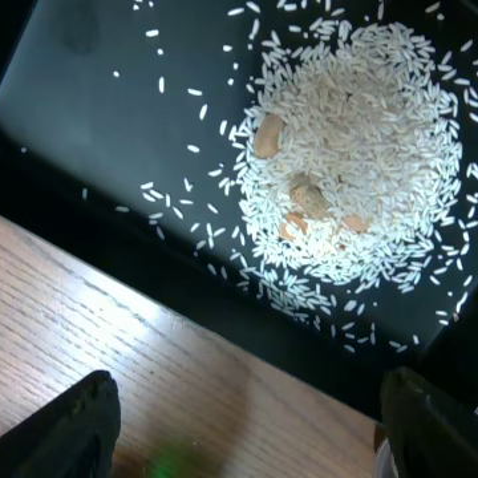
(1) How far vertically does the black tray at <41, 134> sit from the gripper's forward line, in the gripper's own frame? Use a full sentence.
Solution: In the wrist view, the vertical jog that puts the tool tip in line with the black tray at <41, 134> is 28 mm up.
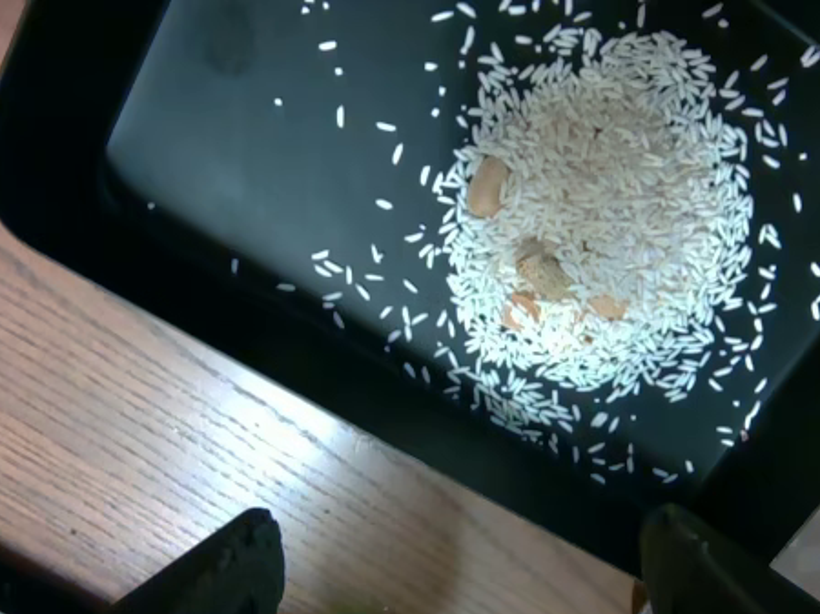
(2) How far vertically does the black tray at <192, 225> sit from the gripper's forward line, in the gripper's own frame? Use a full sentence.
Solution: In the wrist view, the vertical jog that puts the tool tip in line with the black tray at <192, 225> is 15 mm up.
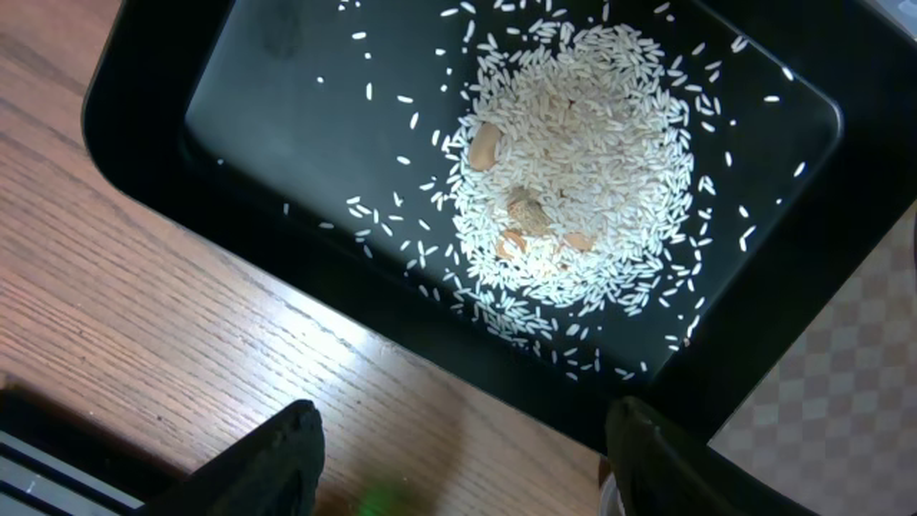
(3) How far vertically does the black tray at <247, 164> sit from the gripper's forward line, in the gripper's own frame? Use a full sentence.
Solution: In the wrist view, the vertical jog that puts the tool tip in line with the black tray is 21 mm up.
